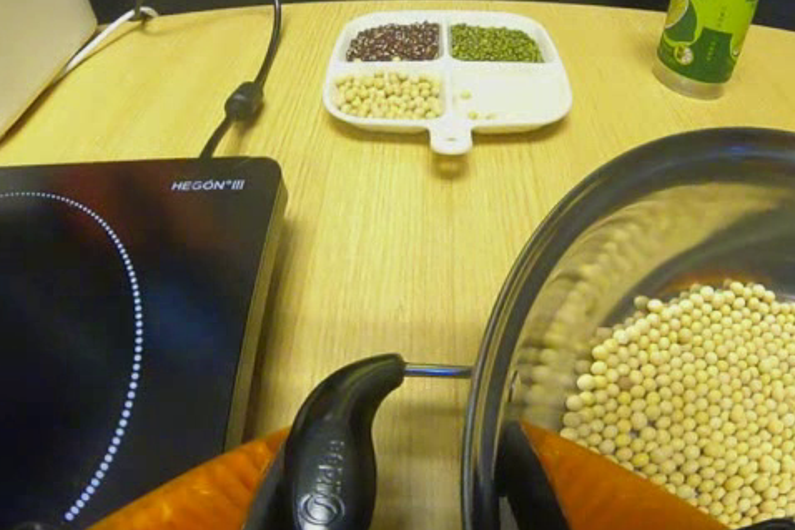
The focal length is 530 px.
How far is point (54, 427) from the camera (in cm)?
12.6
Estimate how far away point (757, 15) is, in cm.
50.7
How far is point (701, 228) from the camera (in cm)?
19.7
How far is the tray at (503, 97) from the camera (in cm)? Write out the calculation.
Physical span: about 15.6 cm
Edges: (323, 83), (569, 83)
Apparent span = 569 - 323 = 246 px
Distance = focal length * physical span / apparent span = 530 * 15.6 / 246 = 33.6 cm
